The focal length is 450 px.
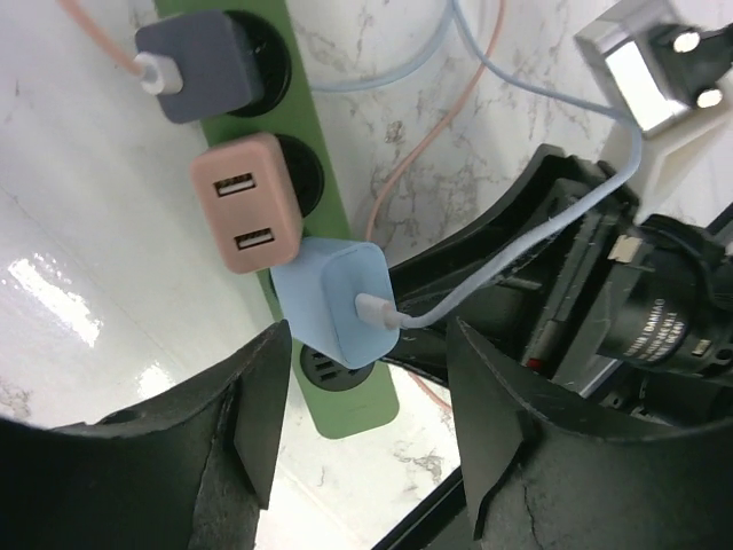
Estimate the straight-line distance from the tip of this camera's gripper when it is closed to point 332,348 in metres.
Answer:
0.016

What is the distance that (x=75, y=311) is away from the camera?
0.195 m

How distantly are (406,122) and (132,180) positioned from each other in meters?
0.138

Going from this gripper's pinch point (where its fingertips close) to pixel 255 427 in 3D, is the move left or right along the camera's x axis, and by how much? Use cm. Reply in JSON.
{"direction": "left", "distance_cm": 2.5}

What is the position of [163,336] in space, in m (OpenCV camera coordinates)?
(-0.101, 0.028, 0.214)

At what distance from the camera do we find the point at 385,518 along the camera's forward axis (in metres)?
0.308

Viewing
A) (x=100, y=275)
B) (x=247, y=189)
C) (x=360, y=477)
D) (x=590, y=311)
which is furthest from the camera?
(x=360, y=477)

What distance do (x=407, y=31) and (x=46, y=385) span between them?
9.50 inches

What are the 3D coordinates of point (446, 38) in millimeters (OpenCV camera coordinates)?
(39, -129, 241)

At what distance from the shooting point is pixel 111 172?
188 mm

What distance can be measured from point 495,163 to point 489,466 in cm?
21.8

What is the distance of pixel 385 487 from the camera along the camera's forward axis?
30.1 centimetres

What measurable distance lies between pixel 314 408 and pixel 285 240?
11.2 centimetres

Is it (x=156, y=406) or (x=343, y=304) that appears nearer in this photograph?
(x=156, y=406)

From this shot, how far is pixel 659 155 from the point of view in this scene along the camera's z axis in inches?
5.91

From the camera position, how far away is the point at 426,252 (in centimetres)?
21.9

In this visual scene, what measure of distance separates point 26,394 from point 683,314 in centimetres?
27.6

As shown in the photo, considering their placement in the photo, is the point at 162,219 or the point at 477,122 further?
the point at 477,122

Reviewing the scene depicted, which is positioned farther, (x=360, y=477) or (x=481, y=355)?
(x=360, y=477)

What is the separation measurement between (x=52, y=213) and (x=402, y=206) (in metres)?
0.166

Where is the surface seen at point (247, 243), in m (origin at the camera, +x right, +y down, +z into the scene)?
(-0.041, -0.011, 0.145)

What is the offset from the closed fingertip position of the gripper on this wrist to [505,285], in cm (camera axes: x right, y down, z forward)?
(5.4, -1.5, 2.7)

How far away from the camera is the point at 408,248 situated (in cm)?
26.3

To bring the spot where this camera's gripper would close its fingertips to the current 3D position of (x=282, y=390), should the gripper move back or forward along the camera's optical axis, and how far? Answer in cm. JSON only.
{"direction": "back", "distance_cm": 1.8}

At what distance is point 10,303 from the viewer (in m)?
0.184

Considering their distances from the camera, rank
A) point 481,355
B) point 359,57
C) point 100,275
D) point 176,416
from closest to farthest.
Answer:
point 176,416
point 481,355
point 100,275
point 359,57

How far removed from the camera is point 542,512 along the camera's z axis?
67mm
